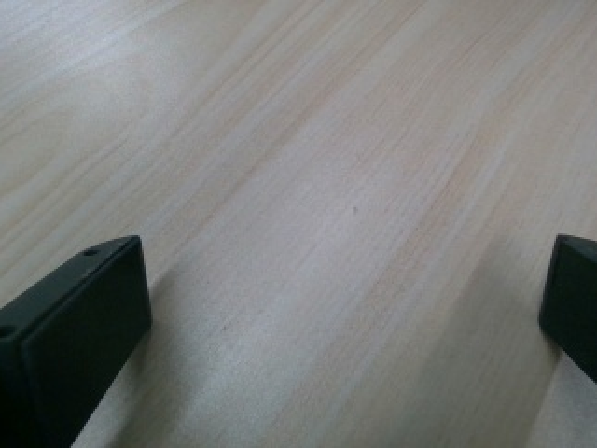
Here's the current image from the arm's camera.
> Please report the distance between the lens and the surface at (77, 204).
Close to 114 mm.
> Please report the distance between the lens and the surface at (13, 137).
Close to 125 mm.
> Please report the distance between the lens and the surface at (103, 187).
Close to 116 mm.
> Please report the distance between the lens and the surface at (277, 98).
Close to 131 mm.
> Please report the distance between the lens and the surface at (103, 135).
Close to 125 mm.
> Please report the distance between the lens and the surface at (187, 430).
Close to 87 mm.
